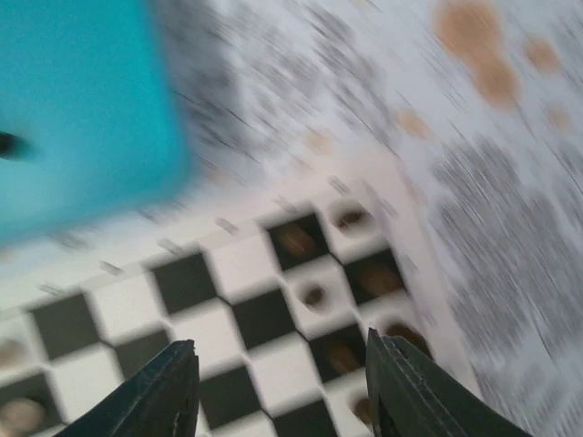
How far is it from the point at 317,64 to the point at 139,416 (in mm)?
237

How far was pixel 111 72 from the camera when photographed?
0.237 metres

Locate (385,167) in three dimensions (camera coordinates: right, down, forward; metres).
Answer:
(0.061, -0.033, 0.254)

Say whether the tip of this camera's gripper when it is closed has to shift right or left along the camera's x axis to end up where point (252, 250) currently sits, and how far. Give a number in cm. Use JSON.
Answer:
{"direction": "left", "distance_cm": 2.4}

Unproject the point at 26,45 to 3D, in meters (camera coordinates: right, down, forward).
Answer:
(-0.161, -0.105, 0.232)

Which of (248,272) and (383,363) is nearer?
(383,363)

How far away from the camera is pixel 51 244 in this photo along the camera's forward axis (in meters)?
0.229

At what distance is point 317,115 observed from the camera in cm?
25.2

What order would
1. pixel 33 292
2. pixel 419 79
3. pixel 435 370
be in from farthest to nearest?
pixel 419 79 > pixel 33 292 > pixel 435 370

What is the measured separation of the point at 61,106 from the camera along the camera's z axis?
23.3 cm

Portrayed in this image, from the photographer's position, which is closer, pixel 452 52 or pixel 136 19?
pixel 136 19

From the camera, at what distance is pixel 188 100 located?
0.799ft

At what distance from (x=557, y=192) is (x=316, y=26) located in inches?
7.73

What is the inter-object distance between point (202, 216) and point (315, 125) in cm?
9.2

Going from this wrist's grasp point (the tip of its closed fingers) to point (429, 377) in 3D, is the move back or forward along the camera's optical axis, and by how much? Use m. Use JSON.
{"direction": "back", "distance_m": 0.025}

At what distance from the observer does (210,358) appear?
236 millimetres

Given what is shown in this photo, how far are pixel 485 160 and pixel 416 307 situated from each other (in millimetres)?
108

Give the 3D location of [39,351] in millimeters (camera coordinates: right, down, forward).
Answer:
(-149, 79, 225)

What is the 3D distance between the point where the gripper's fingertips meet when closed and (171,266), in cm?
15.9

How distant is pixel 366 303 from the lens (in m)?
0.248

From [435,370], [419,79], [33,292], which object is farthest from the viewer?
[419,79]

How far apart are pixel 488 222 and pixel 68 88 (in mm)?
280

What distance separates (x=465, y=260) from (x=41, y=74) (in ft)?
0.954

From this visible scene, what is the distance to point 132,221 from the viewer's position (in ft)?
0.772

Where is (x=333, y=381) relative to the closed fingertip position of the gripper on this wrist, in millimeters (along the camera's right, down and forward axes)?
(27, 67, 148)

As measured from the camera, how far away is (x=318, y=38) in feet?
0.835

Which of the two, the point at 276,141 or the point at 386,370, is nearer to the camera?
the point at 386,370
